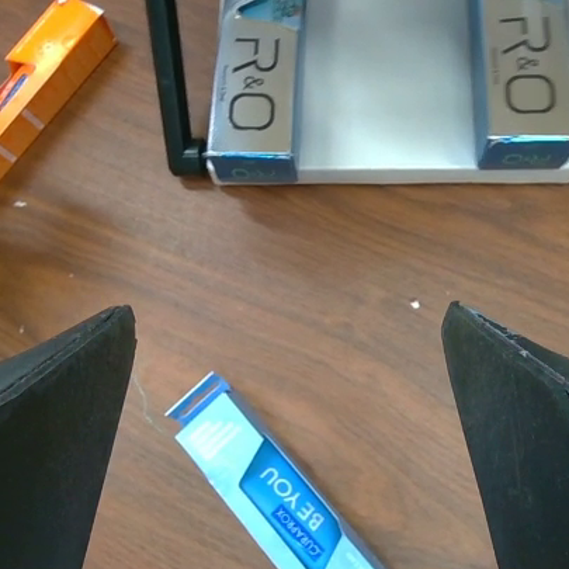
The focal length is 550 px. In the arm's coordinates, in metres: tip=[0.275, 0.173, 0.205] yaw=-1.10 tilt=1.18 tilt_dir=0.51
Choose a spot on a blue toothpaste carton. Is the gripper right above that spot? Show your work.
Blue toothpaste carton: pixel (291, 521)
Spot straight below the gripper: (321, 376)
Offset right in the image ≈ -0.015 m
Offset up in the image ≈ -0.076 m
Image right, in the arm's axes = (cos(yaw), sin(yaw)) = (cos(-1.10), sin(-1.10)) = (0.454, -0.891)
Image up, in the arm's axes = (-sin(yaw), cos(yaw)) = (0.891, 0.454)
Move = offset right × image right + offset up × image up = -0.015 × (0.454, -0.891) + (-0.076) × (0.891, 0.454) = (-0.075, -0.021) m
Target = tip + move = (0.275, 0.173) + (-0.075, -0.021) = (0.200, 0.152) m
Distance to move = √((-0.075)² + (-0.021)²) = 0.078 m
Lined up (within 0.02 m)? 0.078 ≥ 0.02, so no
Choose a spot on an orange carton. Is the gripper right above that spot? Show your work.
Orange carton: pixel (51, 62)
Spot straight below the gripper: (321, 376)
Offset right in the image ≈ -0.177 m
Offset up in the image ≈ 0.203 m
Image right, in the arm's axes = (cos(yaw), sin(yaw)) = (cos(-1.10), sin(-1.10)) = (0.454, -0.891)
Image up, in the arm's axes = (-sin(yaw), cos(yaw)) = (0.891, 0.454)
Move = offset right × image right + offset up × image up = -0.177 × (0.454, -0.891) + 0.203 × (0.891, 0.454) = (0.101, 0.250) m
Target = tip + move = (0.275, 0.173) + (0.101, 0.250) = (0.376, 0.423) m
Distance to move = √(0.101² + 0.250²) = 0.270 m
Lined up (within 0.02 m)? 0.270 ≥ 0.02, so no
